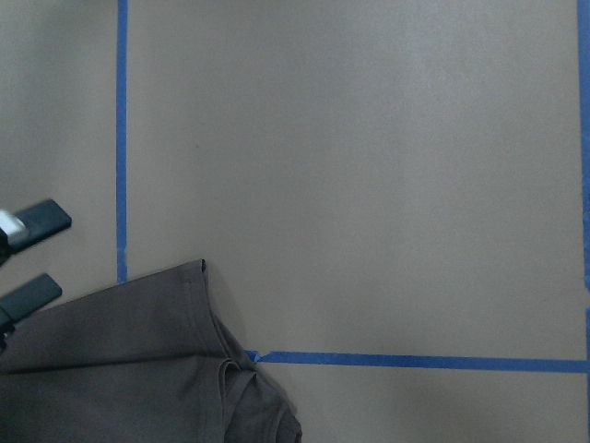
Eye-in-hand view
Question: The surface at (x=161, y=80) is how far from the camera?
Answer: The estimated depth of the surface at (x=161, y=80) from the camera is 39.4 cm.

Question: What distance is the surface at (x=332, y=319) from the camera at?
Answer: The range from the camera to the surface at (x=332, y=319) is 36.2 cm.

Question: Could you estimate how far the surface at (x=268, y=89) is from the camera?
Answer: In camera coordinates, the surface at (x=268, y=89) has a depth of 37.9 cm.

Question: Camera-to-surface at (x=142, y=420) range?
Answer: The z-distance from the camera to the surface at (x=142, y=420) is 37.6 cm.

Question: i need the depth for the surface at (x=162, y=35)
Answer: From where the picture was taken, the surface at (x=162, y=35) is about 39.6 cm away.

Question: I want to know how far the surface at (x=65, y=70) is from the camera.
Answer: Measured from the camera, the surface at (x=65, y=70) is 40.9 cm away.

Question: Quick one: depth of the surface at (x=350, y=417)?
Answer: The surface at (x=350, y=417) has a depth from the camera of 35.6 cm.

Question: I'd like to know the distance between the surface at (x=268, y=89) and the surface at (x=350, y=417).
Answer: The segment joining the surface at (x=268, y=89) and the surface at (x=350, y=417) has a length of 29.1 cm.

